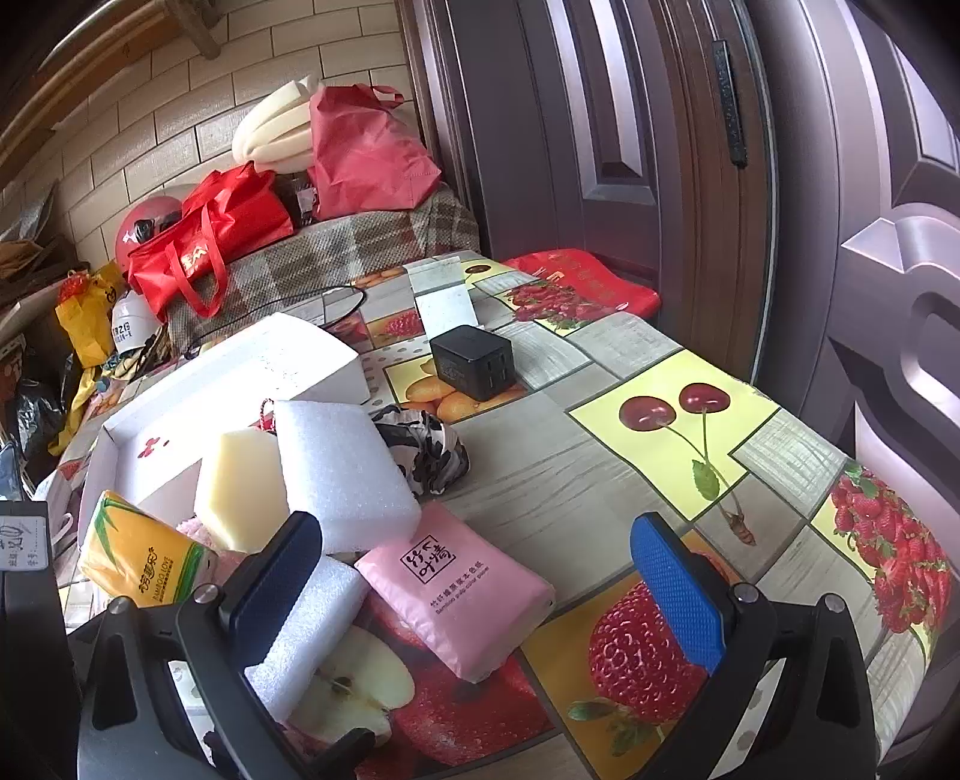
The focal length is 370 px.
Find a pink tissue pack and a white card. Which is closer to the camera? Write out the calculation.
Pink tissue pack: at (462, 594), depth: about 12.8 cm
White card: at (444, 306), depth: about 37.6 cm
Compare the depths: 12.8 < 37.6
Answer: pink tissue pack
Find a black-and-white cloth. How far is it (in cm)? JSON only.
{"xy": [426, 450], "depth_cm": 20.6}
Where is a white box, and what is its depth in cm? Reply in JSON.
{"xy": [240, 384], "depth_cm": 37.1}
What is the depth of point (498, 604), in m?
0.123
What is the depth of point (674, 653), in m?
0.111
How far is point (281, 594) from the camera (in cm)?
7.6
